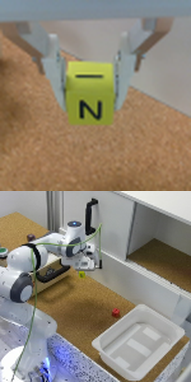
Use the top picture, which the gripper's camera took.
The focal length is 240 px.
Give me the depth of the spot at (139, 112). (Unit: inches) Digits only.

15

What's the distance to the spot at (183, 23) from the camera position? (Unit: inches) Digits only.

16

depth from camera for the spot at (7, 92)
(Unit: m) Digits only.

0.39

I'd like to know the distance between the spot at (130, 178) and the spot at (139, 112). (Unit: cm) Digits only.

11

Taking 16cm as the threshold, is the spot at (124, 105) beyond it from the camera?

Yes.

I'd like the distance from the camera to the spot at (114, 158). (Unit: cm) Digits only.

33

